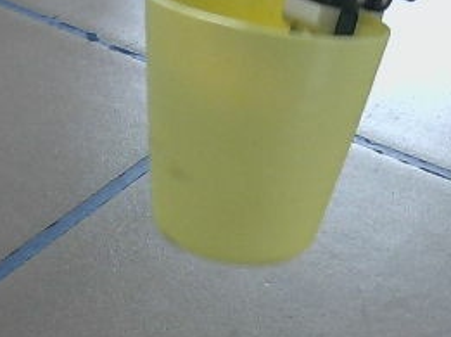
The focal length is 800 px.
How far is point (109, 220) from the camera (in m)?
0.442
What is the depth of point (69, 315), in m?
0.379
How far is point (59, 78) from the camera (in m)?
0.563
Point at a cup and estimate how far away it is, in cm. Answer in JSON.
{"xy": [254, 99], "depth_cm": 25.1}
